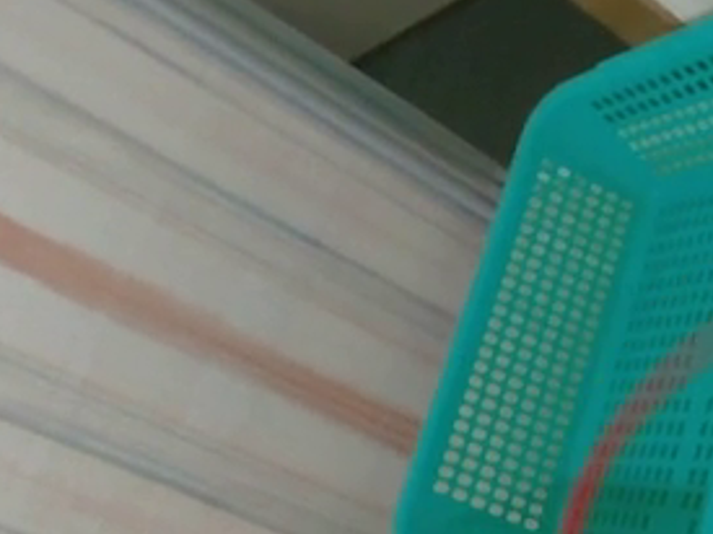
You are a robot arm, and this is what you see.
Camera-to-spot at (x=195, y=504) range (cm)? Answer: 81.7 centimeters
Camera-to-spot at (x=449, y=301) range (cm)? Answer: 95.7 centimeters
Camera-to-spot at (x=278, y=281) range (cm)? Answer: 87.5 centimeters
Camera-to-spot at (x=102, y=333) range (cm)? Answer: 79.9 centimeters
